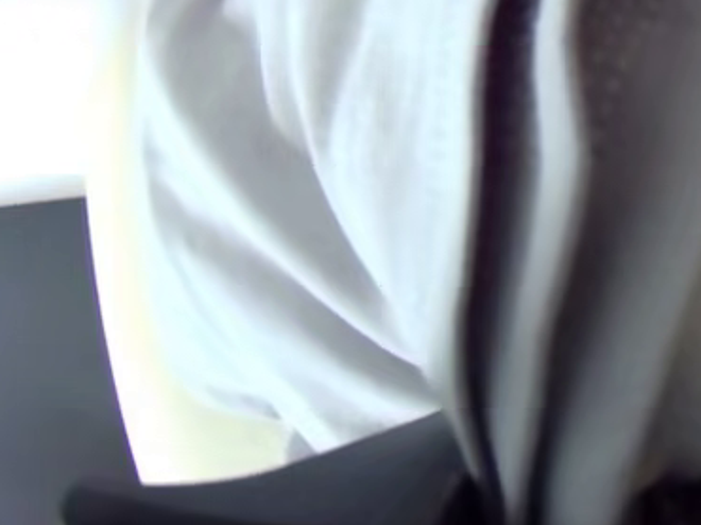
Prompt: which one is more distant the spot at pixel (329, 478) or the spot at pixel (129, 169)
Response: spot at pixel (129, 169)

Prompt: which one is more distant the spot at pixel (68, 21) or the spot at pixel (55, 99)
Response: spot at pixel (55, 99)

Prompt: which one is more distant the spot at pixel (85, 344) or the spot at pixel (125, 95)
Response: spot at pixel (85, 344)

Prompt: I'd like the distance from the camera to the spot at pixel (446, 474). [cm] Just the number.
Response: 6.6

